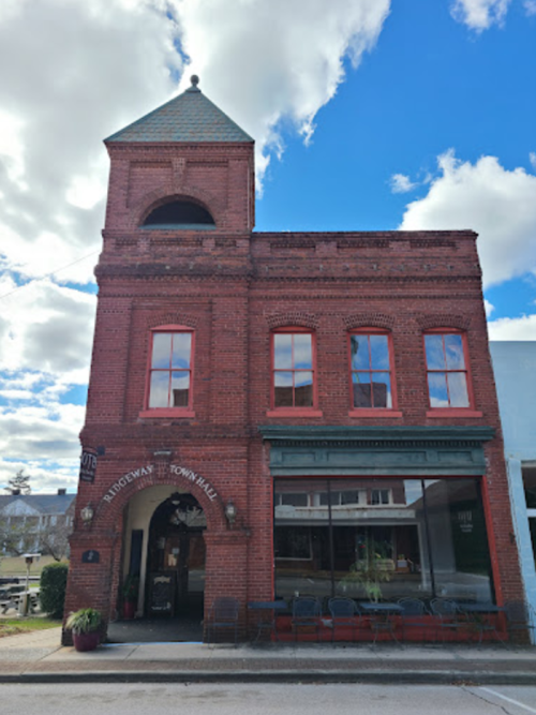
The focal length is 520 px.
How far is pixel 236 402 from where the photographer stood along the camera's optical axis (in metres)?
11.8

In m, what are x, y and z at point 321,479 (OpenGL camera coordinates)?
(1.21, -2.78, -11.72)

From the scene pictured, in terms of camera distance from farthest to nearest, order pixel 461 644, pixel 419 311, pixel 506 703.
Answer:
pixel 419 311, pixel 461 644, pixel 506 703

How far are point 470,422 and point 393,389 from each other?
1890 mm

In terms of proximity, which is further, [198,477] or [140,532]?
[140,532]

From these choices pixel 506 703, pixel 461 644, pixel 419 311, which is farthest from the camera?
pixel 419 311

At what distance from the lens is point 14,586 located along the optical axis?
2061 cm

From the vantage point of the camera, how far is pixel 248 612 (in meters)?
10.7

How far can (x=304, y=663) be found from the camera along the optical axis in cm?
902

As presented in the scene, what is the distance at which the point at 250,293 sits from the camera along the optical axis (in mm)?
12828

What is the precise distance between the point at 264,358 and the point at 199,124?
6963 millimetres

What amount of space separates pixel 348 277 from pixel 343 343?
1749mm

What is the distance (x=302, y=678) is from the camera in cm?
839

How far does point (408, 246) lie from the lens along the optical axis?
1334 centimetres

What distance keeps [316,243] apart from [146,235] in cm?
436

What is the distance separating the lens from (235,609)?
1048 cm

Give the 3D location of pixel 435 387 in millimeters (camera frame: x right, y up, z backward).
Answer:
(4054, -725, -12461)

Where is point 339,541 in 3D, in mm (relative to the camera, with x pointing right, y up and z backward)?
(1569, -4059, -11352)

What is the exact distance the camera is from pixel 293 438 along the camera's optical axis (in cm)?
1155

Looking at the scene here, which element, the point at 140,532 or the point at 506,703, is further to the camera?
the point at 140,532

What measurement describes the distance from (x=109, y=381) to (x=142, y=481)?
8.11 ft

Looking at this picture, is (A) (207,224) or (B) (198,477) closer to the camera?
(B) (198,477)

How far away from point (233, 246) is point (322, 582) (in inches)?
322
